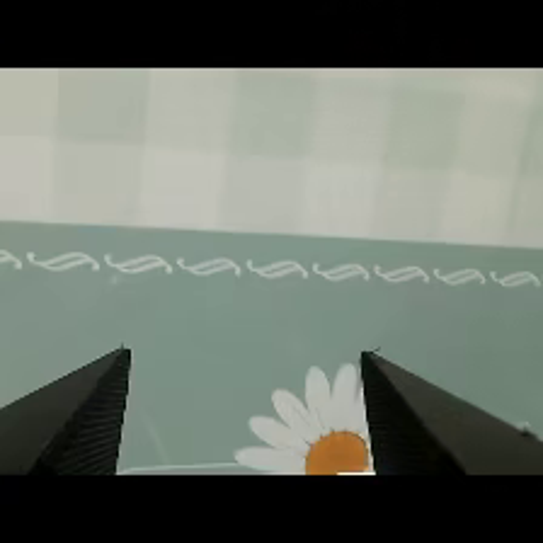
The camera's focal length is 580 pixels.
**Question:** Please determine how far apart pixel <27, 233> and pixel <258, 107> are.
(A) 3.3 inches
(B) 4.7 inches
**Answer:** (B)

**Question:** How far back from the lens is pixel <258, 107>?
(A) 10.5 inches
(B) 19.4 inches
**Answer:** (A)

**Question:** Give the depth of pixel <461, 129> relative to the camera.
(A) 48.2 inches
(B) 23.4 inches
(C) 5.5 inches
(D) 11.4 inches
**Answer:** (D)

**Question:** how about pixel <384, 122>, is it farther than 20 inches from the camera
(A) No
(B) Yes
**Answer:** (A)

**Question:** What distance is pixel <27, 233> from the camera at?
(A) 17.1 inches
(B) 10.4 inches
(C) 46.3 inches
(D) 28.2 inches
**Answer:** (B)

